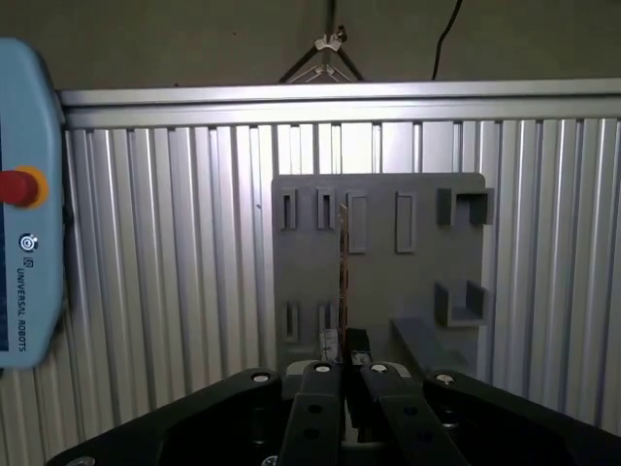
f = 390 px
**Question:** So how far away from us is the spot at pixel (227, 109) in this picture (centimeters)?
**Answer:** 36.9

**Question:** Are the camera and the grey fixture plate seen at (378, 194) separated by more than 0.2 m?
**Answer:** yes

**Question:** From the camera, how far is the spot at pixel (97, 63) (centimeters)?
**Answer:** 114.8

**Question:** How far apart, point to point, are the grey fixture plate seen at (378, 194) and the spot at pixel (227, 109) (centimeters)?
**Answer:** 16.7

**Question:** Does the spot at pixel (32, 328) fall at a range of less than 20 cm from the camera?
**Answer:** no

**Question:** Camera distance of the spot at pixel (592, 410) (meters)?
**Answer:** 0.404

